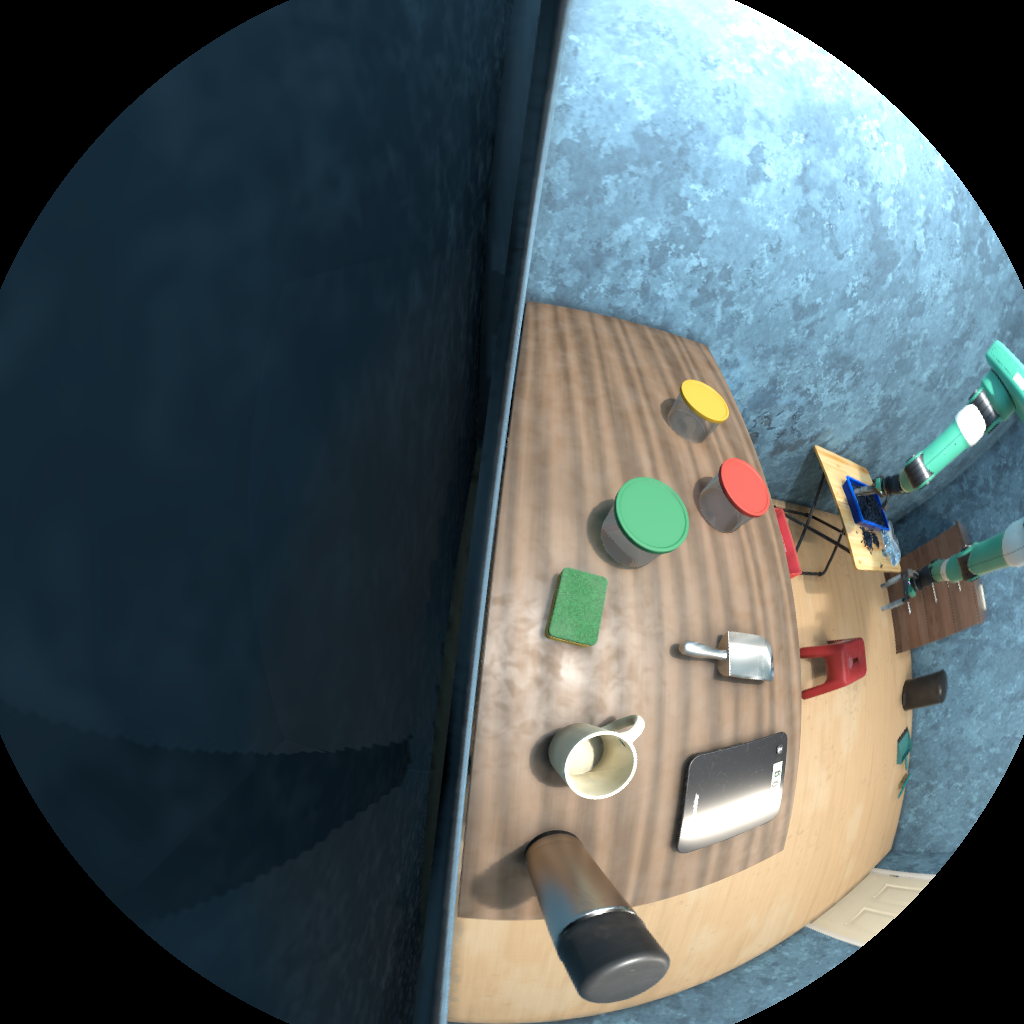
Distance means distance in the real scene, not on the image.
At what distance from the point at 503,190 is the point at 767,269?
28.84 inches

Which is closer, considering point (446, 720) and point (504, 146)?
point (504, 146)

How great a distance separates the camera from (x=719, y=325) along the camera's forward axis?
77.5 cm

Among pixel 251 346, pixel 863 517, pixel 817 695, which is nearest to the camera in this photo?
pixel 251 346

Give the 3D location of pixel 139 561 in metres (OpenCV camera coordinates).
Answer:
(-0.126, 0.017, 0.062)

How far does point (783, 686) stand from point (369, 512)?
2.252 feet

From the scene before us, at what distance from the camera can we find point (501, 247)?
0.68 metres

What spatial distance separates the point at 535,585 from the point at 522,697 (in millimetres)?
153

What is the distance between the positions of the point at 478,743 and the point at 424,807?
2.487 feet

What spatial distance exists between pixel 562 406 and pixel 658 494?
273mm

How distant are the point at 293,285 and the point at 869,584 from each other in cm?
291.2

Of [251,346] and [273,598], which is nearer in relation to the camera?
[251,346]

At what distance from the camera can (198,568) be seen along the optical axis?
94mm

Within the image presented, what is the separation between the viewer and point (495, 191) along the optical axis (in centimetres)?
53.9

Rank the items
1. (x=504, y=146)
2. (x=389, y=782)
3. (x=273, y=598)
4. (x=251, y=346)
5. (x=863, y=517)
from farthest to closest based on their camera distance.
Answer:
(x=863, y=517)
(x=504, y=146)
(x=389, y=782)
(x=273, y=598)
(x=251, y=346)

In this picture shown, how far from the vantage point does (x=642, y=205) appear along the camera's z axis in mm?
523

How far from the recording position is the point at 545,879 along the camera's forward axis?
0.626 ft

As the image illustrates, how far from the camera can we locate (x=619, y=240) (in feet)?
2.04

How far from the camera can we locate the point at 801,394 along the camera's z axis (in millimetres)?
897

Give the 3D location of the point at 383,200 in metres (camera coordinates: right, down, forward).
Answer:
(-0.099, -0.240, 0.166)

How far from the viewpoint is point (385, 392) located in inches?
11.48

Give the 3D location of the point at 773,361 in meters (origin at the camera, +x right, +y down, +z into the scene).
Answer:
(0.891, -0.513, 0.822)
